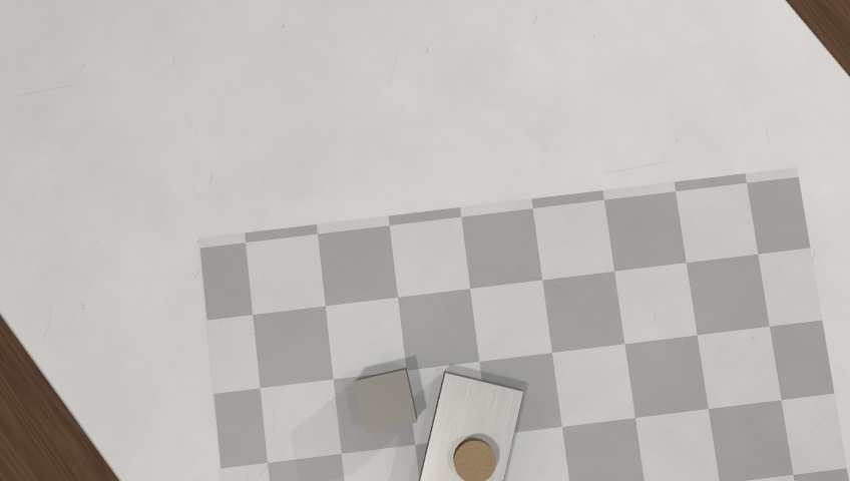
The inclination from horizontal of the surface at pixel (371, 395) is 0°.
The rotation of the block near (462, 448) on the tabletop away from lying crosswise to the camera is 77°.
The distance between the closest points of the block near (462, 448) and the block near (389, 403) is 0.4 inches.
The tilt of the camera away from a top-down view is 6°.
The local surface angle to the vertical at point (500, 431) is 90°.
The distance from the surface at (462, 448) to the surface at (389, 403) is 2.3 inches.
